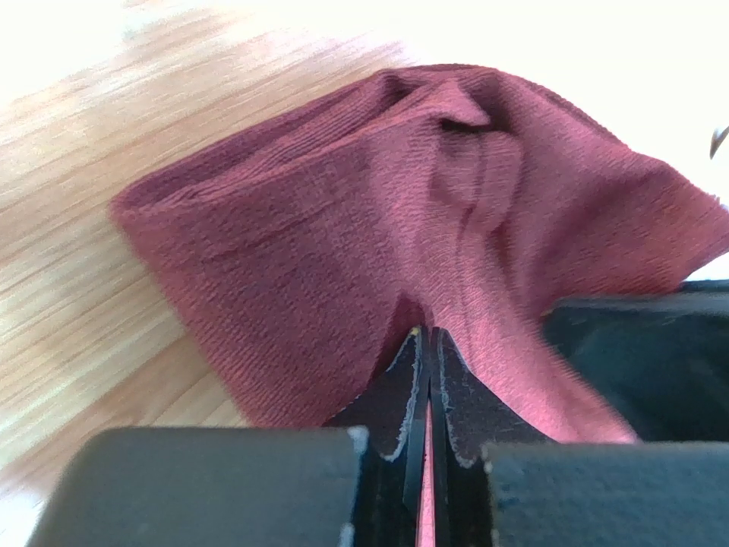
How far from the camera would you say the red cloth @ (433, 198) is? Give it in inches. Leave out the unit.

4.6

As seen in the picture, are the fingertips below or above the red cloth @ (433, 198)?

below

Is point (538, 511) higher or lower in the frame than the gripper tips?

lower

